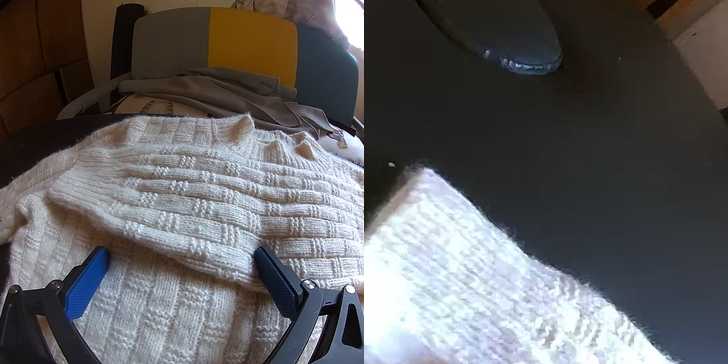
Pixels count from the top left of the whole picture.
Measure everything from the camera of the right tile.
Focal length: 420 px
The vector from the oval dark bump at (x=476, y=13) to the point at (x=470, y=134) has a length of one hundred eight millimetres.
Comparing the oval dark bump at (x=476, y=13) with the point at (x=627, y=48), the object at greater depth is the point at (x=627, y=48).
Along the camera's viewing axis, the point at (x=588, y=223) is two hundred seven millimetres out.
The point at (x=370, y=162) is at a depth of one hundred fifty-three millimetres.
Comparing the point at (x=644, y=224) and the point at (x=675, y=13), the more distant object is the point at (x=675, y=13).
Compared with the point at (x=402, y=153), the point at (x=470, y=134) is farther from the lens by twenty-eight millimetres.
